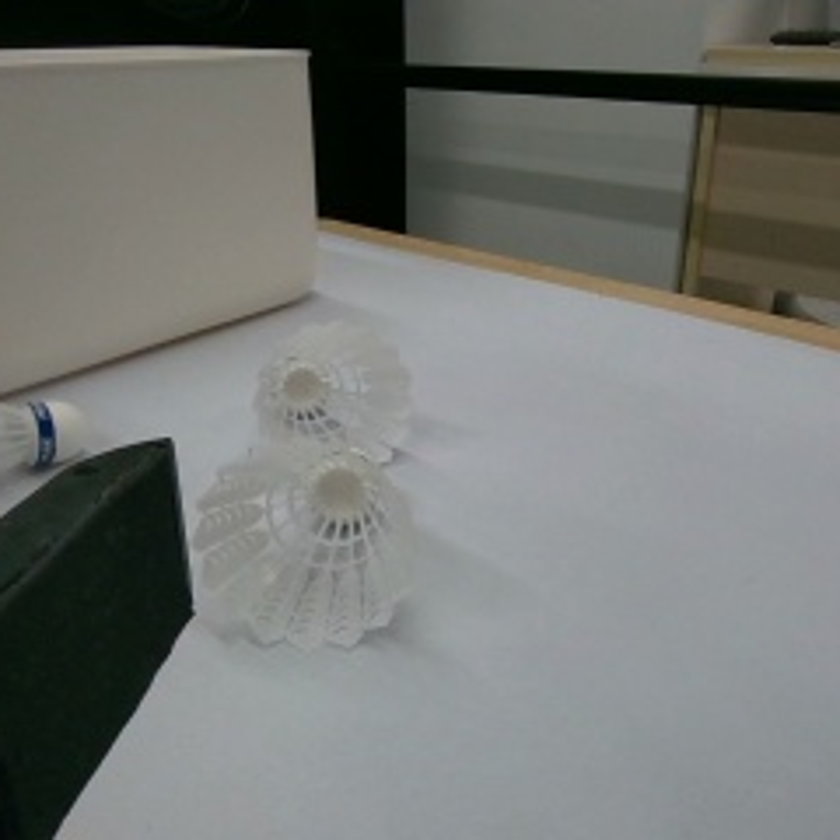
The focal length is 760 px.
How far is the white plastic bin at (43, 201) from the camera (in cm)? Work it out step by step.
True span ~ 14.7 cm
Edges: (19, 54), (25, 383)
Span in the image = sqrt((25 - 19)**2 + (383 - 54)**2) = 329 px
Depth = focal length * true span / span in the image = 760 * 14.7 / 329 = 34.0 cm
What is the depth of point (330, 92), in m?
1.610
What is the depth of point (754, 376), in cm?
38.7
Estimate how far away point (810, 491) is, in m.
0.293
